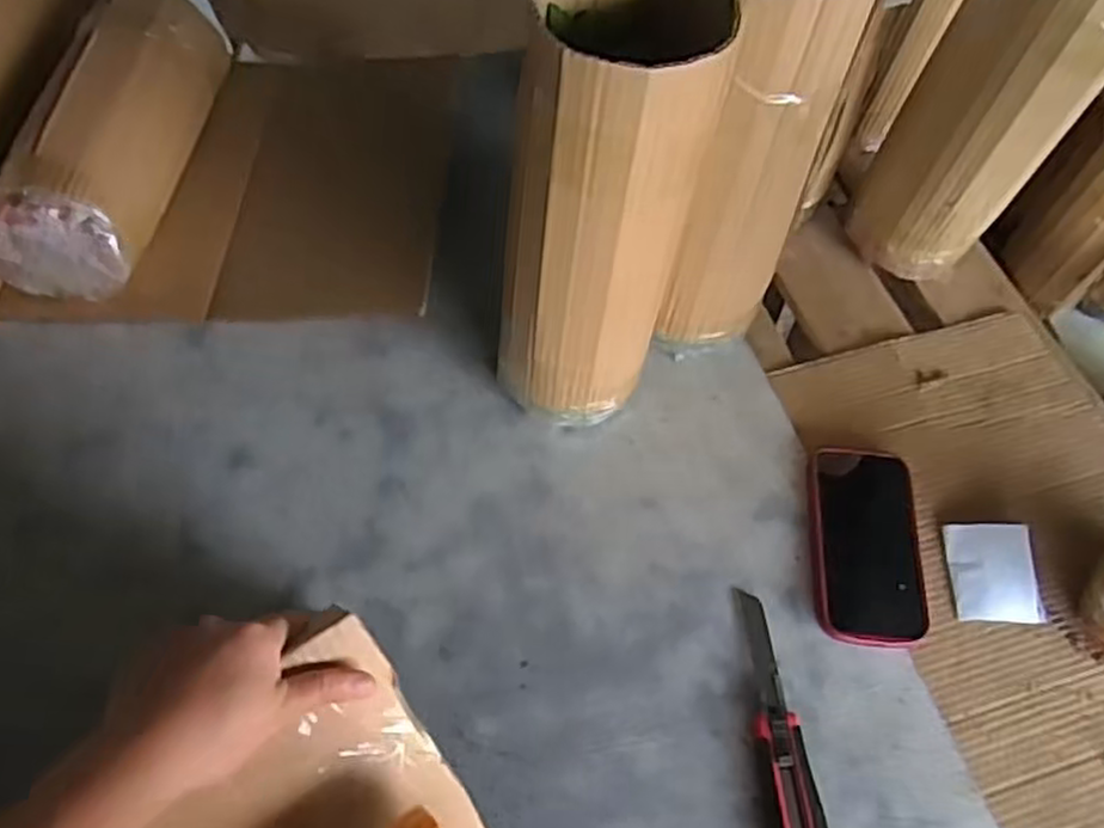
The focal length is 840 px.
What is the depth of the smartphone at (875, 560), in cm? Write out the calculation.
Opposite edges: (859, 451), (875, 646)
Real size across the view ≈ 15.2 cm
Apparent size = √((875 − 859)² + (646 − 451)²) = 196 px
Distance = focal length × real size ÷ apparent size = 840 × 15.2 ÷ 196 = 65.1 cm
